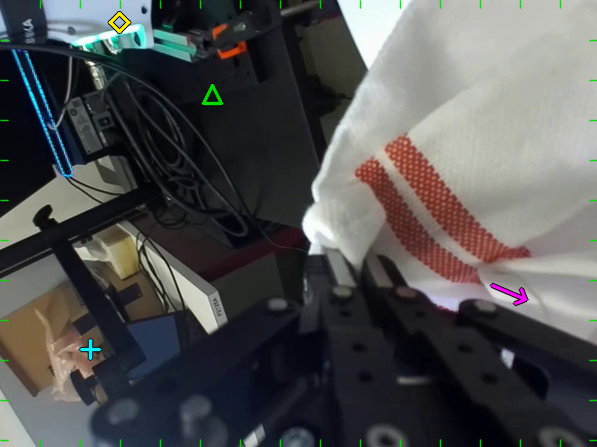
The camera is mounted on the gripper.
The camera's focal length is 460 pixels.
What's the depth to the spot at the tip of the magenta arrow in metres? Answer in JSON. {"answer_m": 0.176}
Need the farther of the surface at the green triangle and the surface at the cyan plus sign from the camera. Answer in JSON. {"answer": "surface at the cyan plus sign"}
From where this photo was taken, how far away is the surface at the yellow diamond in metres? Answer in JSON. {"answer_m": 0.465}
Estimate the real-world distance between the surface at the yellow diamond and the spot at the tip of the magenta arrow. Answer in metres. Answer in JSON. {"answer_m": 0.462}
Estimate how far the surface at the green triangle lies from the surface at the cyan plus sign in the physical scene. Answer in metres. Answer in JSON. {"answer_m": 0.971}
